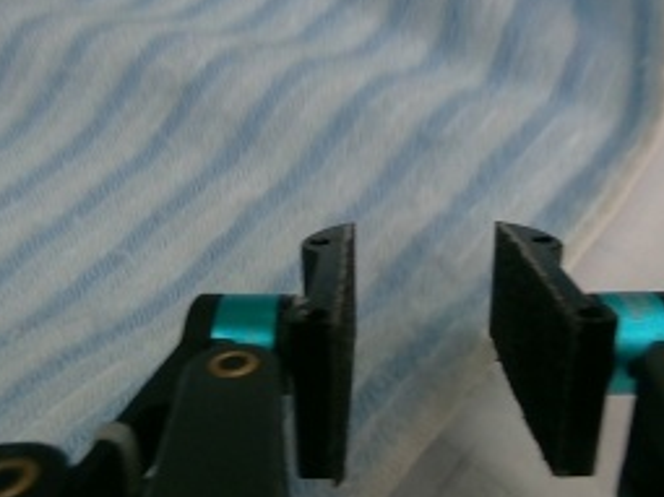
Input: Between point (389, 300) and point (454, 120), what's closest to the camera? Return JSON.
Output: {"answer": "point (389, 300)"}
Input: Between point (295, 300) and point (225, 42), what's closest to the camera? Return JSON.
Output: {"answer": "point (295, 300)"}
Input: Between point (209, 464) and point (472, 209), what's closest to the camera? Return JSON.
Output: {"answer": "point (209, 464)"}
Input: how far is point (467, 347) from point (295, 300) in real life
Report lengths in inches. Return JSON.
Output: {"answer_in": 2.2}
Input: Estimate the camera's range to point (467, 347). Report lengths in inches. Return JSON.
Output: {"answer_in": 4.8}
